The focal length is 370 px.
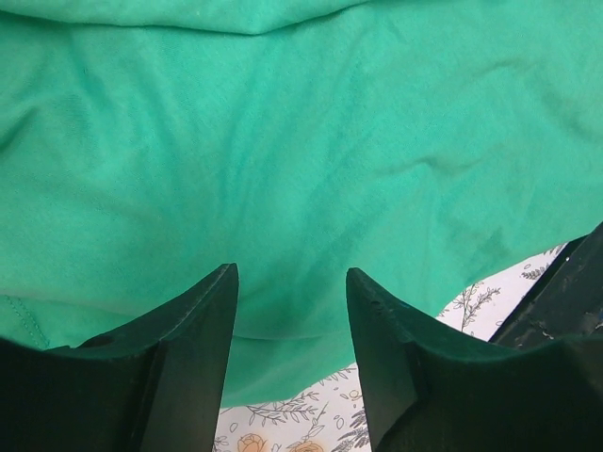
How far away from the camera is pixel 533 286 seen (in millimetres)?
251

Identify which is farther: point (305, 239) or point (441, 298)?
point (441, 298)

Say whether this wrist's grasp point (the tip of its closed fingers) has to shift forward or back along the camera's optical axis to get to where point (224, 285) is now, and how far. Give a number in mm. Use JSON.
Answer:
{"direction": "back", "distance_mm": 25}

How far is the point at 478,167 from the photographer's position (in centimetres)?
20.0

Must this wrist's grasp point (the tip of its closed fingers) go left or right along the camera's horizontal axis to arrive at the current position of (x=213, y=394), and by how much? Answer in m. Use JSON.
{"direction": "left", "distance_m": 0.023}

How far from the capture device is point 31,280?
0.161 m

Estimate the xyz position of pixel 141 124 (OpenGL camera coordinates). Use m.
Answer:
(-0.066, 0.046, -0.160)

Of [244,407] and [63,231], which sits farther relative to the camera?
[244,407]

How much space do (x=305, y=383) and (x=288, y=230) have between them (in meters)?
0.095

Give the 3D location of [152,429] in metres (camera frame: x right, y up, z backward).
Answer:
(-0.026, -0.037, -0.067)

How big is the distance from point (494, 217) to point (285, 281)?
12.6 centimetres

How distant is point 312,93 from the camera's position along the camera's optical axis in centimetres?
17.2

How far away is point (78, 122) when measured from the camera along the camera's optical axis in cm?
15.4

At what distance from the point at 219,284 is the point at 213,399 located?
0.113ft

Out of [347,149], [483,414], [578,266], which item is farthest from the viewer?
[578,266]

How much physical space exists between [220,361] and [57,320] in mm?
102

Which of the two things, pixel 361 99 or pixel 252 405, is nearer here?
pixel 361 99

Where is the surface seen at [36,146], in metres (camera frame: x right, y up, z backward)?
(-0.107, 0.034, -0.152)

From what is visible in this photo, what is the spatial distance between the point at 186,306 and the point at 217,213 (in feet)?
0.278

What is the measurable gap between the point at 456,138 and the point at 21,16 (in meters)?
0.198

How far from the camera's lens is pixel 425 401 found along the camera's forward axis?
6.1cm

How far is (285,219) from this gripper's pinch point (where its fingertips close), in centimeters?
4.1

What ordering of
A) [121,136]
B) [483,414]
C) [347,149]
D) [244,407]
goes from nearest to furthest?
[483,414]
[121,136]
[347,149]
[244,407]

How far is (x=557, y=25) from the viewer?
0.193 m

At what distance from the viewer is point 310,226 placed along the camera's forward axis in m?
0.185

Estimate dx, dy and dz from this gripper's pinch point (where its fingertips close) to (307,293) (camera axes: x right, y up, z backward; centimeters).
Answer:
(0.8, -1.5, -4.1)

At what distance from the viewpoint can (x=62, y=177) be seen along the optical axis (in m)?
0.158
